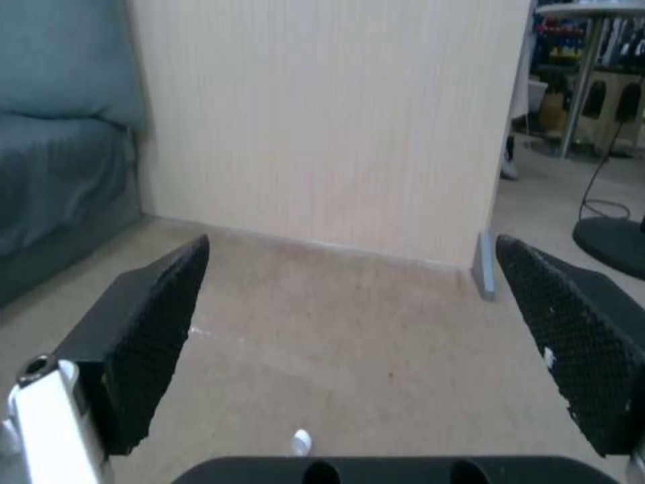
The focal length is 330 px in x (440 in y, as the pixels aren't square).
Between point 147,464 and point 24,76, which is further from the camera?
point 24,76

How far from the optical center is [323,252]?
1.126 meters

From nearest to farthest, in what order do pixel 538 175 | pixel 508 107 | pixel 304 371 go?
pixel 304 371
pixel 508 107
pixel 538 175

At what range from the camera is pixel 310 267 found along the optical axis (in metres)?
1.047

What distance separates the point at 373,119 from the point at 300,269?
409 mm

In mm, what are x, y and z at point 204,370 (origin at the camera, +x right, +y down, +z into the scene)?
(-255, 208, 700)

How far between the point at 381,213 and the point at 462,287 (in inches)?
11.94

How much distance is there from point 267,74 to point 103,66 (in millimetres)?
495

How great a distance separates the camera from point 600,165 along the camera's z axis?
235.1 centimetres

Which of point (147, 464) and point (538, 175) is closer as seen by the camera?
point (147, 464)

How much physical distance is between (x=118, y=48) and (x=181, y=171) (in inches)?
13.31

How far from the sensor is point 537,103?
3267 mm

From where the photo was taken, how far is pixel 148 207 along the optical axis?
1.272 meters

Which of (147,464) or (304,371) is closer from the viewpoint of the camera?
(147,464)

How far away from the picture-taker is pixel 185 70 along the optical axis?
1.048 metres

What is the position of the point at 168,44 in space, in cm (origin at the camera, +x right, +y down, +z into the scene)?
(-48.9, -47.0, 103.0)

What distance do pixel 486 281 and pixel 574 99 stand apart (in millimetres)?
2252

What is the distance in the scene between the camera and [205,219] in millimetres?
1237

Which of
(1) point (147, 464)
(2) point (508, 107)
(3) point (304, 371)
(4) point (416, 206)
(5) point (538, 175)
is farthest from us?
(5) point (538, 175)

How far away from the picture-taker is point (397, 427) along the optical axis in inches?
24.34

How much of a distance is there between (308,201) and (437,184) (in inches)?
16.48

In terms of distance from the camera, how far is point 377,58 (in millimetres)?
903

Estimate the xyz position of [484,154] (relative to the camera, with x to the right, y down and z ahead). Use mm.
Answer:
(465, -187, 931)
